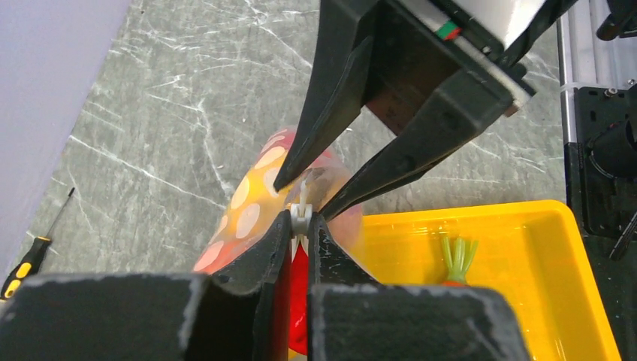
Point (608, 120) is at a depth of 16.2 in.
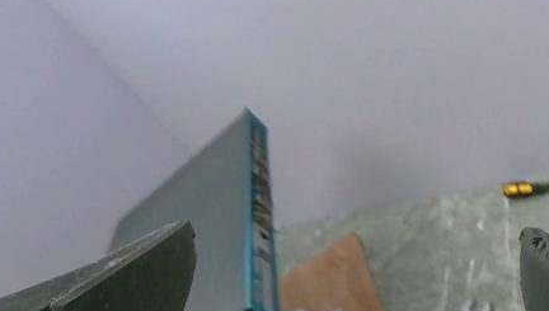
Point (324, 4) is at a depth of 32.3 in.
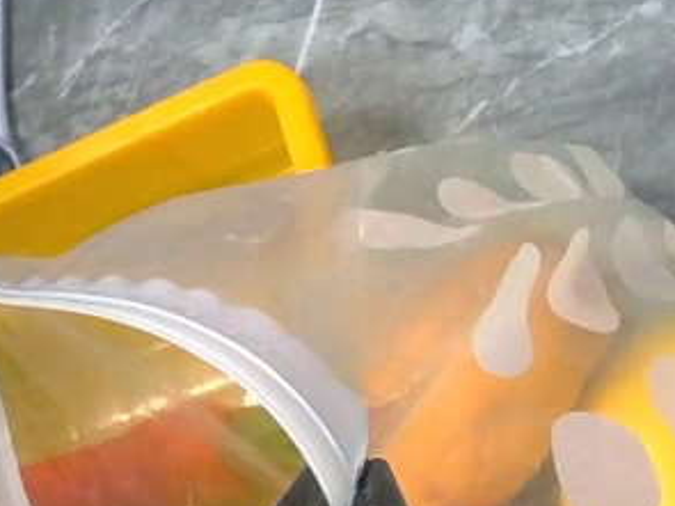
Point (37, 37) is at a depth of 19.1 in.
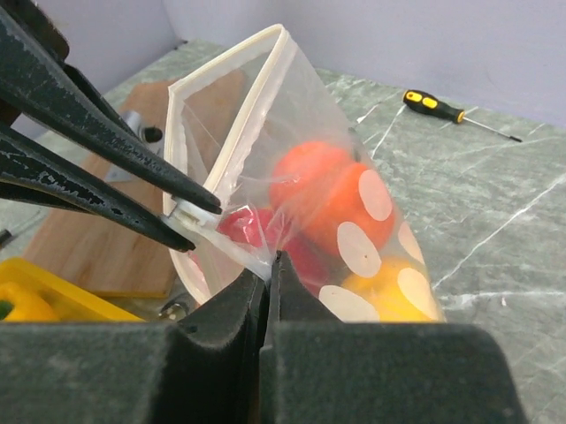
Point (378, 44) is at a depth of 21.8 in.
